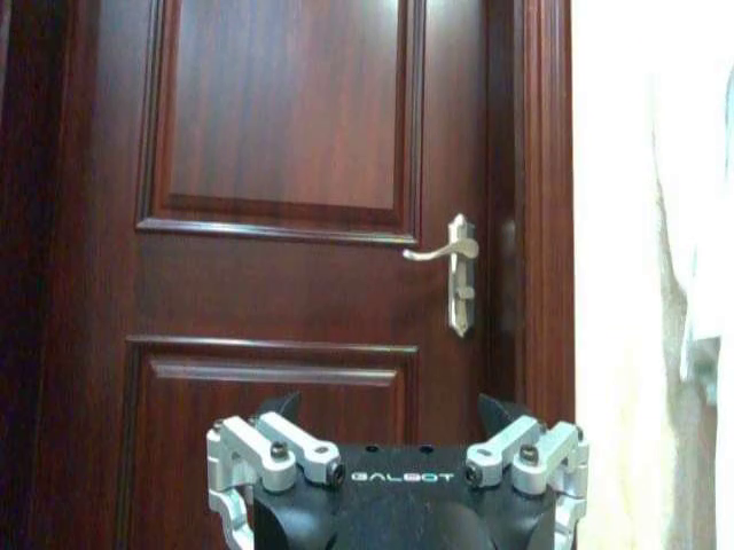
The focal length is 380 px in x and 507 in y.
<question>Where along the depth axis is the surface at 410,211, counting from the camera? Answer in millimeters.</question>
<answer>602 mm</answer>
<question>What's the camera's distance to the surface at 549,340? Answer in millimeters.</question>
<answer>497 mm</answer>
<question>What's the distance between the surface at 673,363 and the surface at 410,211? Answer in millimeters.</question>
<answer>412 mm</answer>
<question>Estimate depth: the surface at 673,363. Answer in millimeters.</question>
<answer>525 mm</answer>
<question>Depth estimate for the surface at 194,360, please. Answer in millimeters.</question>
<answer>549 mm</answer>
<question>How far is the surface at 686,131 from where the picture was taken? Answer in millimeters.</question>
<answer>549 mm</answer>
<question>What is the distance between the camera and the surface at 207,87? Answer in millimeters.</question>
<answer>576 mm</answer>
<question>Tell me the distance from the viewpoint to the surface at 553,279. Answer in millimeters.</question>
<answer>502 mm</answer>
